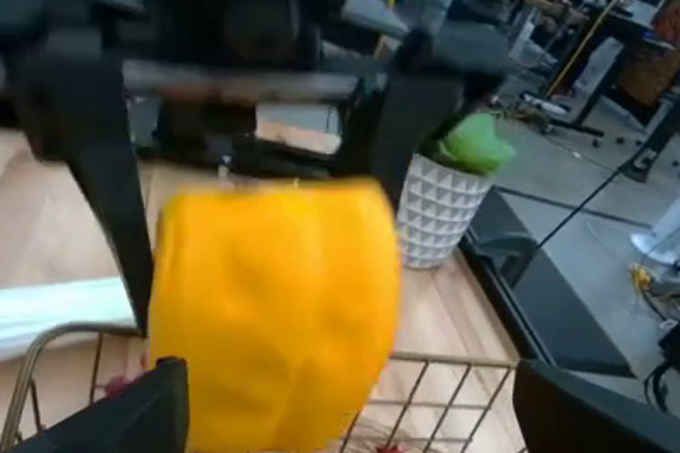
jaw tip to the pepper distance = 3.1 cm
